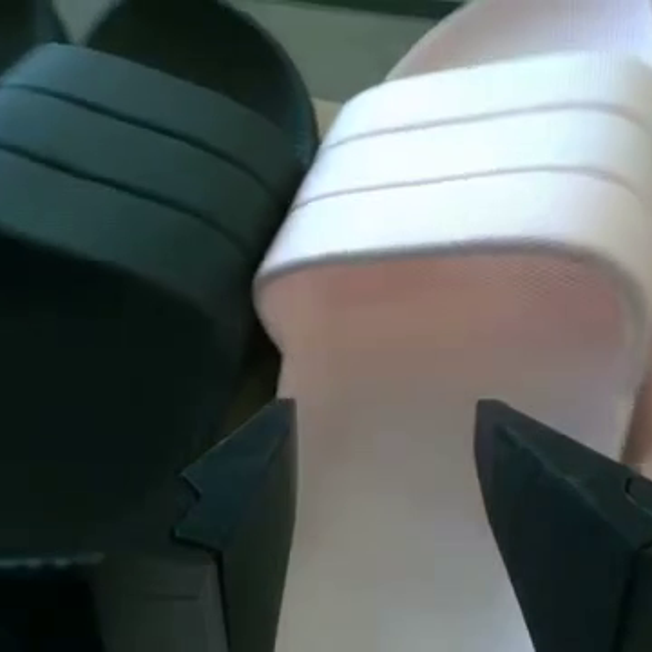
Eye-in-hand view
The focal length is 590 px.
With depth held fixed, what translation aligns the gripper with the ribbed pale pink slide near (459, 287)? I need it in centimetres. Round it. Answer: 1 centimetre right / 2 centimetres up.
please estimate depth for the ribbed pale pink slide near (459, 287)
I need it in centimetres. Round it. Answer: 13 centimetres.
